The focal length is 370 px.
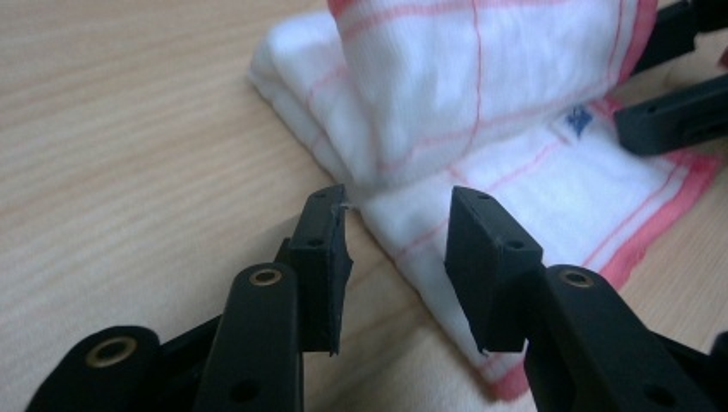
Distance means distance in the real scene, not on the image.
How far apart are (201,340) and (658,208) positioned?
16.2cm

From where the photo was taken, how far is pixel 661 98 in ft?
0.433

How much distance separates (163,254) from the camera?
10.3 centimetres

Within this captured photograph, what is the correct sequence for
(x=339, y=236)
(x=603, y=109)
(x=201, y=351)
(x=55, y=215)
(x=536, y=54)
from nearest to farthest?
(x=201, y=351) → (x=339, y=236) → (x=55, y=215) → (x=536, y=54) → (x=603, y=109)

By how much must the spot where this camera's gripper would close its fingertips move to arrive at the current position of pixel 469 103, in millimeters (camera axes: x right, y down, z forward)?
(22, -38, 1)

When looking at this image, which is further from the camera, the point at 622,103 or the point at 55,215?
the point at 622,103

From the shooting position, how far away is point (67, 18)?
14.3 centimetres

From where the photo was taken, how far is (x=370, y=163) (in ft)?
0.335

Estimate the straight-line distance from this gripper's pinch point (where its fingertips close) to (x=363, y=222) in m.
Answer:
0.011

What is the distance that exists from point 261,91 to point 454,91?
0.235 ft

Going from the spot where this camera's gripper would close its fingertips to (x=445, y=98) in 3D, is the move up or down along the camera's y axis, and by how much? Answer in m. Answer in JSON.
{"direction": "up", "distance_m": 0.035}

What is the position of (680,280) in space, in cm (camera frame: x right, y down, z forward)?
(11.3, 2.7, 13.0)

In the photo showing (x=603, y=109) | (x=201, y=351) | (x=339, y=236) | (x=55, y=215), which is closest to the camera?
(x=201, y=351)

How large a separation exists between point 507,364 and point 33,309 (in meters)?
0.116

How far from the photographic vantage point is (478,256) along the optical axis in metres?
0.077

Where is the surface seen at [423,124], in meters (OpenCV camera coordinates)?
(0.016, -0.021, 0.096)

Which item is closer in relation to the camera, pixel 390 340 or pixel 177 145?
pixel 390 340

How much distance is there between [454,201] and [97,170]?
0.347 ft

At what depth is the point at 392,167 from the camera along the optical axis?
0.328ft

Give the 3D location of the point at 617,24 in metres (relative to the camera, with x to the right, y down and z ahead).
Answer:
(0.095, -0.067, 0.137)

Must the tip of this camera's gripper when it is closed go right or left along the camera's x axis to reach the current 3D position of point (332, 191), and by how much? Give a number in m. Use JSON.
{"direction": "left", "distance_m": 0.018}

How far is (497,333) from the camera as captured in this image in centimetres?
7.2

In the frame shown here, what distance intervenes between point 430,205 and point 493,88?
4.5 cm

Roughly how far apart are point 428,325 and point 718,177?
0.158m

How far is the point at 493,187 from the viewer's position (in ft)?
0.377

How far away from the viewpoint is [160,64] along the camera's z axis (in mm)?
139

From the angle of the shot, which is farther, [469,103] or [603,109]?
[603,109]
